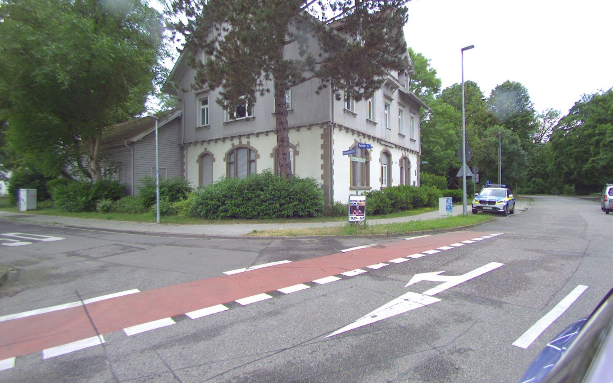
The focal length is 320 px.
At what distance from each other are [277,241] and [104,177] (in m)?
17.8

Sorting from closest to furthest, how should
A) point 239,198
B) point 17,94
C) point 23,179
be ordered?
point 239,198, point 17,94, point 23,179

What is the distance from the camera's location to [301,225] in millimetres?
12483

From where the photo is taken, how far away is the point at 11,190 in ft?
86.1

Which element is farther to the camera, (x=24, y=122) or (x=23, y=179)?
(x=23, y=179)

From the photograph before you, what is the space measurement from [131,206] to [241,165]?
6.71 metres

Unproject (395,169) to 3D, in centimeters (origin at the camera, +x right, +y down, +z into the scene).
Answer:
(719, -133, 2454)

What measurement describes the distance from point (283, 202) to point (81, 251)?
7.62 meters

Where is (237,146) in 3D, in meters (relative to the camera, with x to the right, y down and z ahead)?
(-4.20, -2.60, 20.51)

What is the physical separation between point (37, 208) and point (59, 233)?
16.8m

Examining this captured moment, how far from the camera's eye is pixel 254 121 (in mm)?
19437

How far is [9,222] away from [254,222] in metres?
13.6

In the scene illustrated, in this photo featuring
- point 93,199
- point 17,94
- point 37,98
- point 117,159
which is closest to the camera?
point 17,94

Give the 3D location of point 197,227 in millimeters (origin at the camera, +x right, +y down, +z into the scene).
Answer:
(-4054, 1469, 12288)

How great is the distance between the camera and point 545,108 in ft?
203

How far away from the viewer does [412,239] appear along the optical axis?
939 cm

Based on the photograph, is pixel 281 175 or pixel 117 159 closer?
pixel 281 175

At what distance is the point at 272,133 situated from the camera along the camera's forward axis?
1880cm

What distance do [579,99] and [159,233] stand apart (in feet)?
319

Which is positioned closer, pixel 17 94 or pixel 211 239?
pixel 211 239

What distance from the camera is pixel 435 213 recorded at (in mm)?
17964

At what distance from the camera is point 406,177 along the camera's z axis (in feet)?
89.2

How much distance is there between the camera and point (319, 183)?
55.1 feet
